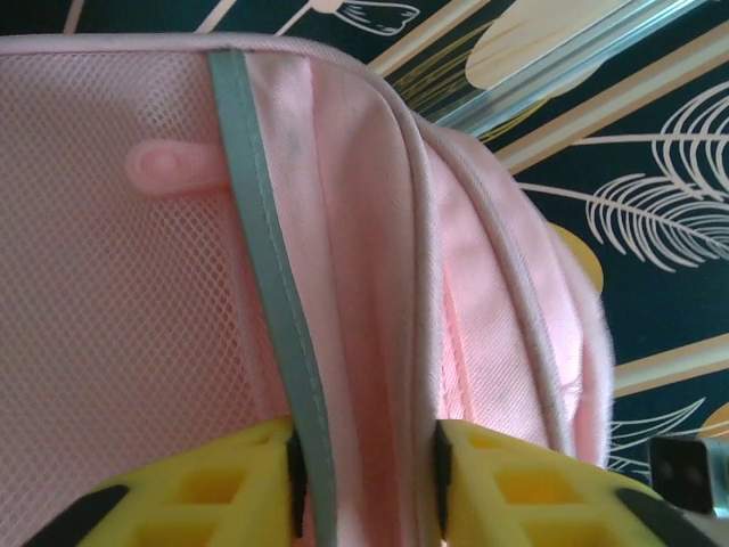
Question: Someone directly in front of the camera, looking back at it, wants to face the teal trim strip at (246, 165). Should they turn left or right?
Answer: right

Question: With x increasing rightward, is the step dx from the image centre to the teal trim strip at (246, 165) positive?
Answer: no

